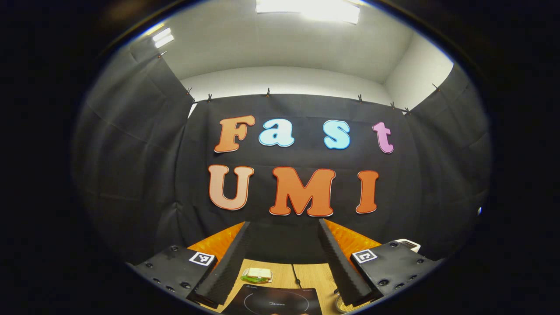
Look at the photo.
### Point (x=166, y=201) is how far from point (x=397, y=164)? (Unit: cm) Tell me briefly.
About 159.0cm, straight-line.

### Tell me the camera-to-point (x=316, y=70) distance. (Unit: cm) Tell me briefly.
Its depth is about 191.1cm.

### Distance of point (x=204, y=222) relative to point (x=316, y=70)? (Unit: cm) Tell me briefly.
That's roughly 277.2cm.

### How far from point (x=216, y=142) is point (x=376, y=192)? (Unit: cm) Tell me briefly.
Estimated: 113.8cm.

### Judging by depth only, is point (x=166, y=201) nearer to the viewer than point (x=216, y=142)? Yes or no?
Yes

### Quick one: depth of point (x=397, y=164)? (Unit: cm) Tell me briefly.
72.6cm.

